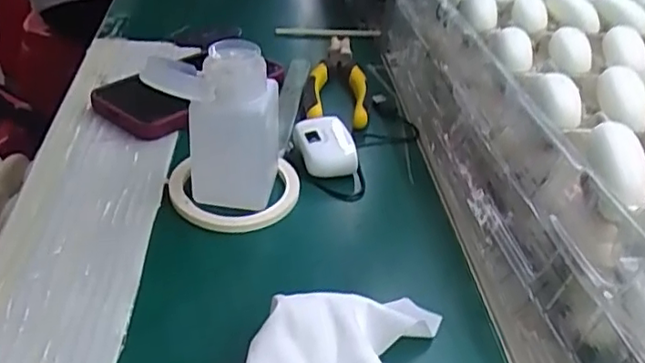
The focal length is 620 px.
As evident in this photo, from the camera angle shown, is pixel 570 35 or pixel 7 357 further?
pixel 570 35

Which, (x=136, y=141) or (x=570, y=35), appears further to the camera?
(x=136, y=141)

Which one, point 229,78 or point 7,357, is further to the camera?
point 229,78

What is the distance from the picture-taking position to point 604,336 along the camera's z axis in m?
0.344

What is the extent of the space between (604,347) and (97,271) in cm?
29.6

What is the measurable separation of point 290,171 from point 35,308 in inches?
7.65

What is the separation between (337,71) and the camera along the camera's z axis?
589 millimetres

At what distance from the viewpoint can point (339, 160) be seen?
457 millimetres

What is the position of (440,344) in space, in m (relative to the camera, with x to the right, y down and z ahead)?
(0.067, 0.092, 0.352)

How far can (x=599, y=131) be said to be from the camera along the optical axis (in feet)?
1.087

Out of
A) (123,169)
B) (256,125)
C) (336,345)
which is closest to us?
(336,345)

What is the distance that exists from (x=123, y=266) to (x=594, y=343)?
27.5cm

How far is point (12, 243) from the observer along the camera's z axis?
0.408 metres

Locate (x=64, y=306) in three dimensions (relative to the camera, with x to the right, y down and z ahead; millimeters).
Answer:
(-145, 70, 347)

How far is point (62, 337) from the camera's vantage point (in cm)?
33.0

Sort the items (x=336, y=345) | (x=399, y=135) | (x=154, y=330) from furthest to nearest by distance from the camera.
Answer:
(x=399, y=135), (x=154, y=330), (x=336, y=345)

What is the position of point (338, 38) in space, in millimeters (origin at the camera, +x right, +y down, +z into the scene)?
(16, -147, 640)

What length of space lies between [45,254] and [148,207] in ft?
0.231

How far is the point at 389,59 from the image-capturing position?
0.638 metres

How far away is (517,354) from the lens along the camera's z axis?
349mm

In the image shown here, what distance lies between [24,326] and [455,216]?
0.937ft

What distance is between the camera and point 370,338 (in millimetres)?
331

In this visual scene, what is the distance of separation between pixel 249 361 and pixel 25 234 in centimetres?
20.2
